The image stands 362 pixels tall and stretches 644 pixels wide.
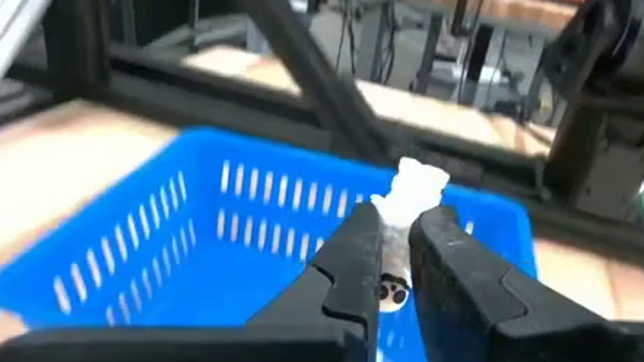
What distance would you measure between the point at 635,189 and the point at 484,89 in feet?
8.14

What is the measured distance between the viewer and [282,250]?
22.9cm

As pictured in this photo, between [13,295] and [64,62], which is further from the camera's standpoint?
[64,62]

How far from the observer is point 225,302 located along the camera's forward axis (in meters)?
0.21

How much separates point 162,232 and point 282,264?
5.7cm

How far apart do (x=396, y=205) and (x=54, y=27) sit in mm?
322

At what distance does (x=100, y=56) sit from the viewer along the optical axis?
347mm

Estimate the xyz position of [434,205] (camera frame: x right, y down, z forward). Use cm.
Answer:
(2.5, 0.5, 10.3)

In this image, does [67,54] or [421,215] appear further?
[67,54]

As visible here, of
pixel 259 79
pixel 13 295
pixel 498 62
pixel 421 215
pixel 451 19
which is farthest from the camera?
pixel 498 62

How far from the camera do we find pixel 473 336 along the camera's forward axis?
0.07 m

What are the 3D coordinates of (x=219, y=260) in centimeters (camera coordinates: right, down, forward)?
(-4.6, 3.6, 22.6)

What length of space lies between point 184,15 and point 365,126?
3272 mm

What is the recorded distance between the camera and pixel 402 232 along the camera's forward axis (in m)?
0.10

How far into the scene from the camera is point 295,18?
27.8cm

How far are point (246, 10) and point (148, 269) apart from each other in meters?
0.16

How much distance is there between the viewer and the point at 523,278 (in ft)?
0.23

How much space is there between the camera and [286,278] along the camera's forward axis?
0.723 feet

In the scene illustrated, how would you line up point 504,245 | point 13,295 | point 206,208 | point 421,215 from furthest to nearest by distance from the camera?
point 206,208, point 504,245, point 13,295, point 421,215

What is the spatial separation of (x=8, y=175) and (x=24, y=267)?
0.17 m

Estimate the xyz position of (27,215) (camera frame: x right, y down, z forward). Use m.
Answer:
(-0.144, 0.016, 0.246)

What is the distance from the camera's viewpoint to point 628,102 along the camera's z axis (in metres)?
0.23

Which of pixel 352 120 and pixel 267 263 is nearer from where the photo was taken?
pixel 267 263
